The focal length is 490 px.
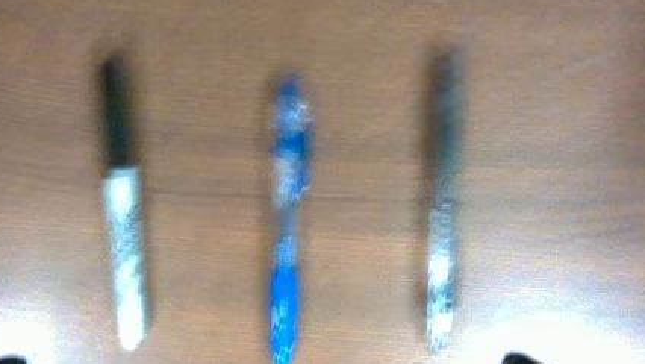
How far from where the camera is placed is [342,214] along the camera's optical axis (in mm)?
239

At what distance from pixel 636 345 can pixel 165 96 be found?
26.8 centimetres

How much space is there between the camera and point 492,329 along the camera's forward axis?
0.843 feet

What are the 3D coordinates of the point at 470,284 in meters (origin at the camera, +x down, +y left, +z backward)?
(0.051, -0.073, -0.251)

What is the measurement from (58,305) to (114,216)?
0.057 metres

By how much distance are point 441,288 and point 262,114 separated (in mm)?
122

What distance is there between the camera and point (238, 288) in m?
0.240

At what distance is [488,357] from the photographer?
0.851ft

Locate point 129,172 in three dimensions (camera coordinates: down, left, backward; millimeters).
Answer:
(-5, 90, -222)

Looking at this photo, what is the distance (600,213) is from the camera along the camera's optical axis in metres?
0.252

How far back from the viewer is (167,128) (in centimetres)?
22.3

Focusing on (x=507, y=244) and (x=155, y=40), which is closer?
(x=155, y=40)

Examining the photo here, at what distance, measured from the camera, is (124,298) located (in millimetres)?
234

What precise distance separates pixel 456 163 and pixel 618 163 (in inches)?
3.06

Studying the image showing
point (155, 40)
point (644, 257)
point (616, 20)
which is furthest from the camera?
point (644, 257)

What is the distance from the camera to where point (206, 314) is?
9.45 inches

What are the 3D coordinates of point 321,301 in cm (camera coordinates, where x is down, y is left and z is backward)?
(6.0, 0.1, -24.5)

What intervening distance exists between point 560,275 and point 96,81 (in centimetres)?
24.3

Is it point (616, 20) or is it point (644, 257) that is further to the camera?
point (644, 257)

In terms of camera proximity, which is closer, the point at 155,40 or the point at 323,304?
the point at 155,40

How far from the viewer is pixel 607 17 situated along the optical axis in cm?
23.7

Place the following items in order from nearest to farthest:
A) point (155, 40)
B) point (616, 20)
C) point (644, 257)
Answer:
1. point (155, 40)
2. point (616, 20)
3. point (644, 257)

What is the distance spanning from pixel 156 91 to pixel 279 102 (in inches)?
2.22
